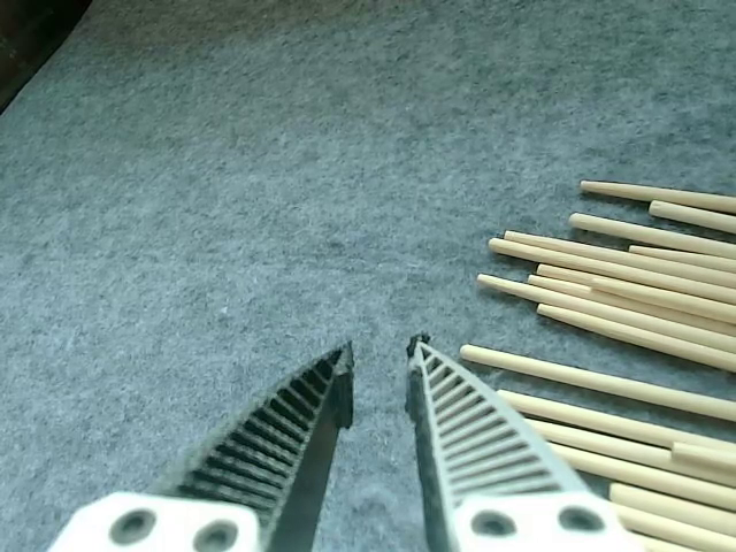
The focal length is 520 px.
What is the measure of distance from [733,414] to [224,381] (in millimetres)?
181

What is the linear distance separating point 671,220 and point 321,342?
142 millimetres

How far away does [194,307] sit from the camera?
0.25 m

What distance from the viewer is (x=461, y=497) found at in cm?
7.4

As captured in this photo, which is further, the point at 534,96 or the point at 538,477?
the point at 534,96

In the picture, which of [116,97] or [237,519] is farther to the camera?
[116,97]

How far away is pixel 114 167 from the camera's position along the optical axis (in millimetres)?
338

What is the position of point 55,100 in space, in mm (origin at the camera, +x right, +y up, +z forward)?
(-251, 141, 419)

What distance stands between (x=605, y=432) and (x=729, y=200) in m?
0.10

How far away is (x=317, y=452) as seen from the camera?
4.11 inches

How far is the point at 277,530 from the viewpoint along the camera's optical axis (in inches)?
3.06

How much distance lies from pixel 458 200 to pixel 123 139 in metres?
0.24

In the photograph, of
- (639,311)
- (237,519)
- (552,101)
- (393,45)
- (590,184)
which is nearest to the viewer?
(237,519)

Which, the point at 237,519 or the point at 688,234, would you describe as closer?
the point at 237,519

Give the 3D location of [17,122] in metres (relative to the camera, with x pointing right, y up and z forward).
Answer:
(-0.283, 0.124, 0.421)

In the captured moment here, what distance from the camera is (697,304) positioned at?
6.66 inches

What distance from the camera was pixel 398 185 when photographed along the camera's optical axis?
248 mm

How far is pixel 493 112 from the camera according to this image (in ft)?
0.83

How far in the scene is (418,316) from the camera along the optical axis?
0.21 meters

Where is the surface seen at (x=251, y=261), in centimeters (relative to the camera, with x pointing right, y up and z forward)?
(-5.6, 0.7, 25.3)

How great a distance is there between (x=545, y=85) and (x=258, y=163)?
156 millimetres

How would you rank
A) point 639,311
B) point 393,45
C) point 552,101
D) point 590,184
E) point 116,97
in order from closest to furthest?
point 639,311 < point 590,184 < point 552,101 < point 393,45 < point 116,97

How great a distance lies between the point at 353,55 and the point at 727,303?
9.54 inches
